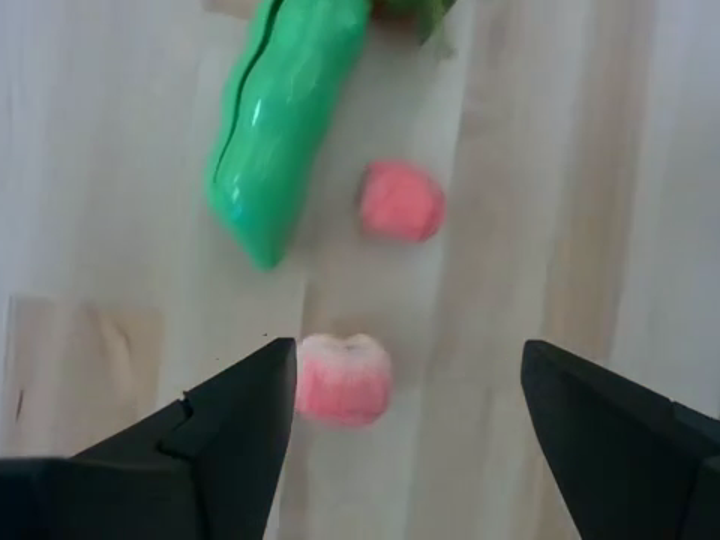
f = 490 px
In this image, is the green pod near (308, 32) less than 5 centimeters from the tips of the fingers?
(A) Yes (B) No
B
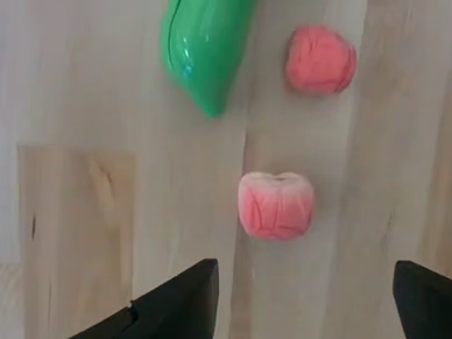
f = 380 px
In this image, is the green pod near (206, 20) less than 20 centimeters from the tips of the fingers?
(A) Yes (B) No
A
